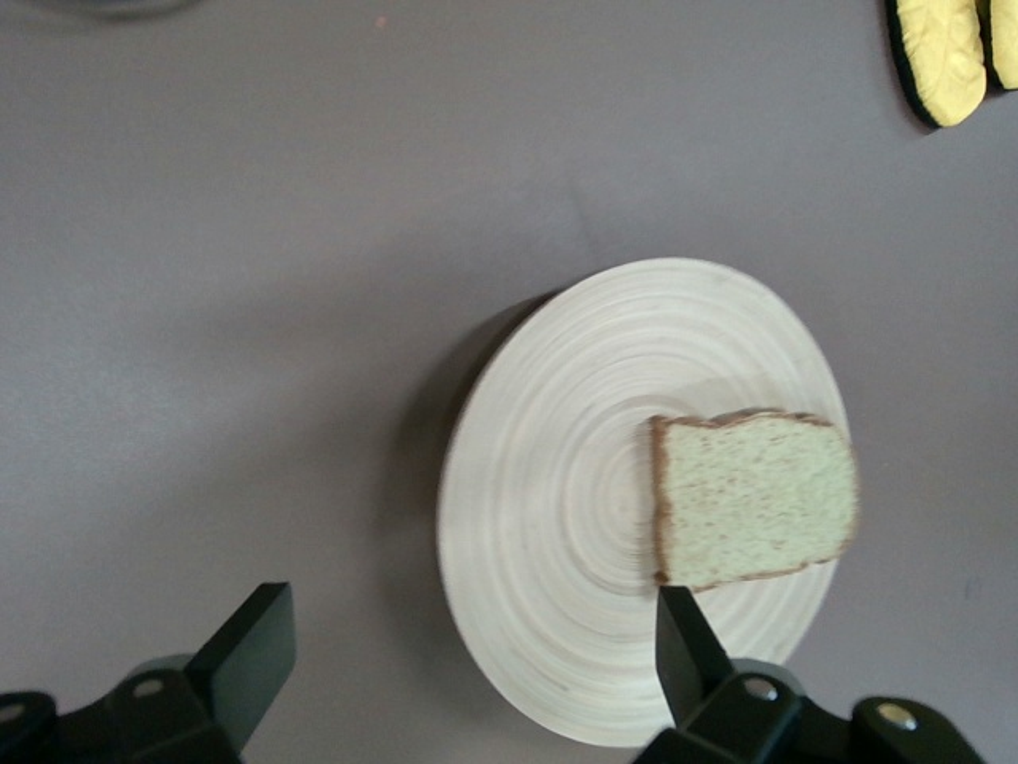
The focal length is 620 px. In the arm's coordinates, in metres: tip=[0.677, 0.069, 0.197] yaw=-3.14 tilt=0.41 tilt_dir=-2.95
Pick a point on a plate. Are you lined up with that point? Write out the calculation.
Plate: pixel (546, 500)
Where the gripper would land: (359, 497)
Error right in the picture ≈ 0.108 m
Error up in the picture ≈ -0.008 m
Picture right, in the arm's axes = (cos(yaw), sin(yaw)) = (cos(-3.14), sin(-3.14)) = (-1.000, -0.002)
Picture up, in the arm's axes = (-sin(yaw), cos(yaw)) = (0.002, -1.000)
Move = error right × picture right + error up × picture up = 0.108 × (-1.000, -0.002) + (-0.008) × (0.002, -1.000) = (-0.108, 0.008) m
New position = tip + move = (0.677, 0.069) + (-0.108, 0.008) = (0.569, 0.077) m
Distance to move = √((-0.108)² + 0.008²) = 0.108 m
Lined up (within 0.02 m)? 0.108 ≥ 0.02, so no
